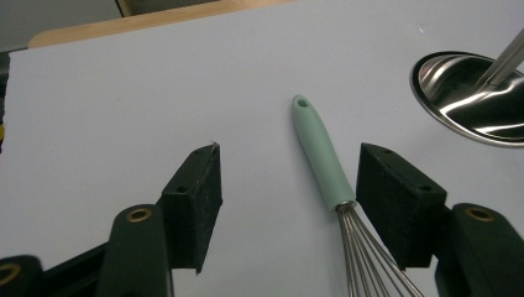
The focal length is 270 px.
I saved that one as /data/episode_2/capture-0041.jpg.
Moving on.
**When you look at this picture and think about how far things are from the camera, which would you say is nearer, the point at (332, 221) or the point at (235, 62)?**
point at (332, 221)

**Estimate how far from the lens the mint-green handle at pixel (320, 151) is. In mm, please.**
219

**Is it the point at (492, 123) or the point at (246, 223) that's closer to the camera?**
point at (246, 223)

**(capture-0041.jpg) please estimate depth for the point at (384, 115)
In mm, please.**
274

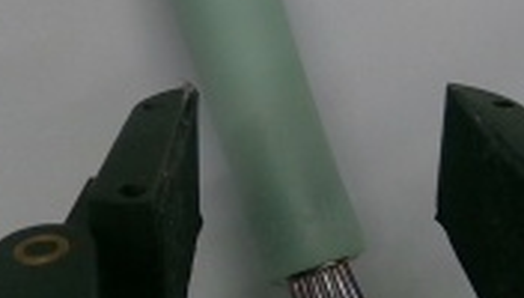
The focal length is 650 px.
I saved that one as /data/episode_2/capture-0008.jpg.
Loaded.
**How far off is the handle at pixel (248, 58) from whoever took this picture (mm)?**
135

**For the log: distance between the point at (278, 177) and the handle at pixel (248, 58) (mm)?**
26

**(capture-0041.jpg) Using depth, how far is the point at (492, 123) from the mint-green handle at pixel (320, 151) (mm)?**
188

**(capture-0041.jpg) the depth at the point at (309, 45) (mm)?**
341

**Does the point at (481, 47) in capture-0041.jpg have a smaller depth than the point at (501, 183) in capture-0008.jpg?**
No

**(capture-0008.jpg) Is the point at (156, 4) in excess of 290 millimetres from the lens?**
No

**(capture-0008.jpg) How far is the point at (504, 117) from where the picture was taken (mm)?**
91

